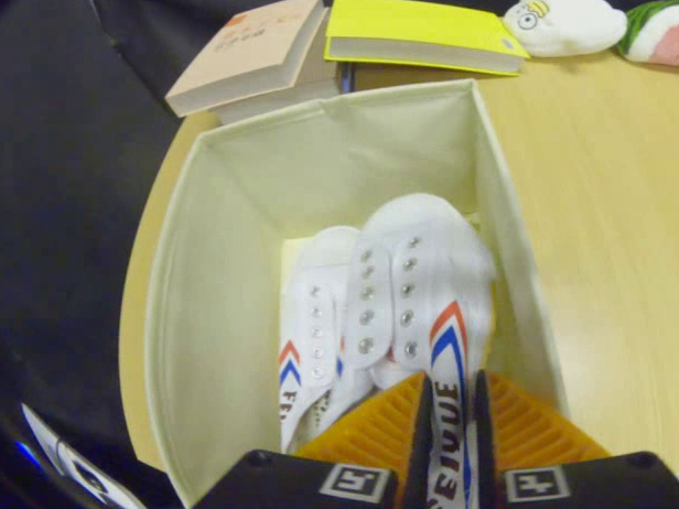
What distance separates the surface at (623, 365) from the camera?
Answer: 8.2 inches
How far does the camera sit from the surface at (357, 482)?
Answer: 2.9 inches
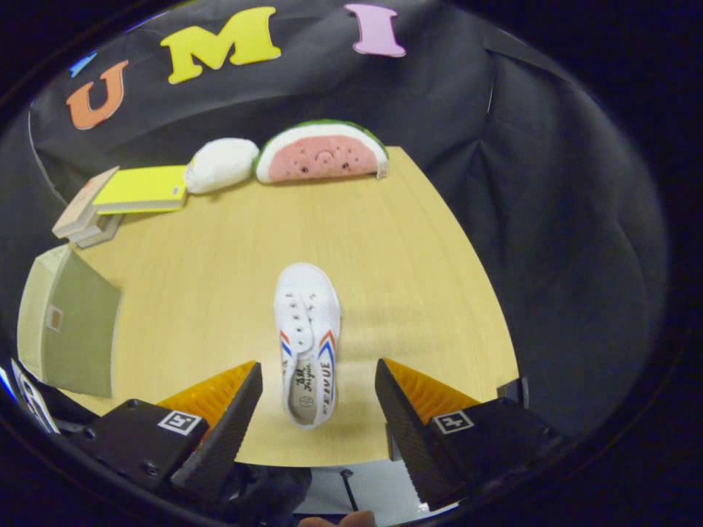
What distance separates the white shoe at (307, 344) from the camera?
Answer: 8.9 inches
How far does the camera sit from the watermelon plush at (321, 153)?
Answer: 16.6 inches
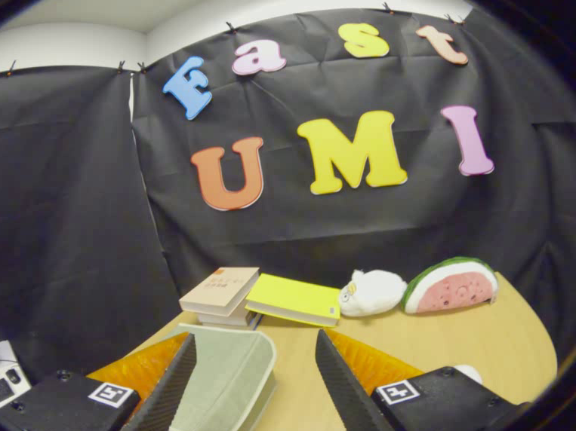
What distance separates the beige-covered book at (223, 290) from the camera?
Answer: 24.4 inches
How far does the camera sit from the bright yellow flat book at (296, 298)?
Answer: 24.1 inches
